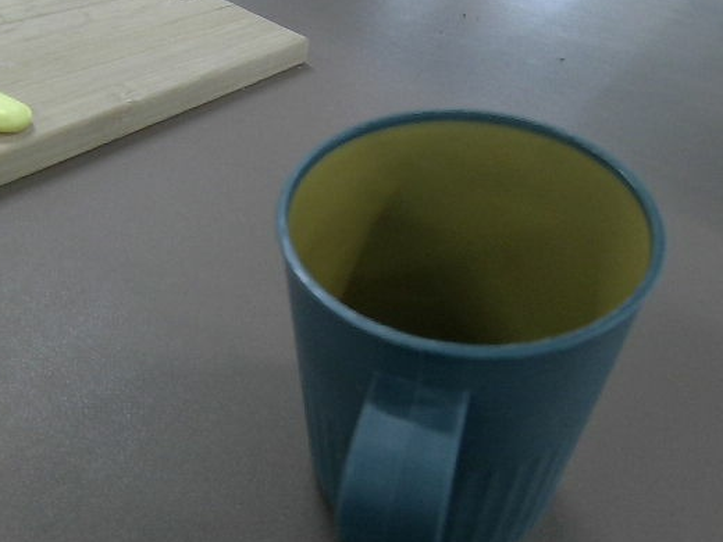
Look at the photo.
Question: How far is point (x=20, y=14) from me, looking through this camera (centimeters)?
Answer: 36.3 centimeters

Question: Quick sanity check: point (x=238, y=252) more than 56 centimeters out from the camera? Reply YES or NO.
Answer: NO

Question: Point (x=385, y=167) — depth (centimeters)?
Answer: 17.7 centimeters

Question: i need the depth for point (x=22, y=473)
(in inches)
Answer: 7.1 inches

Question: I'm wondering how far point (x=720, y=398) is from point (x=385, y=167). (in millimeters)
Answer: 180 millimeters

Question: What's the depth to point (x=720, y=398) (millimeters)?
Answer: 264 millimeters

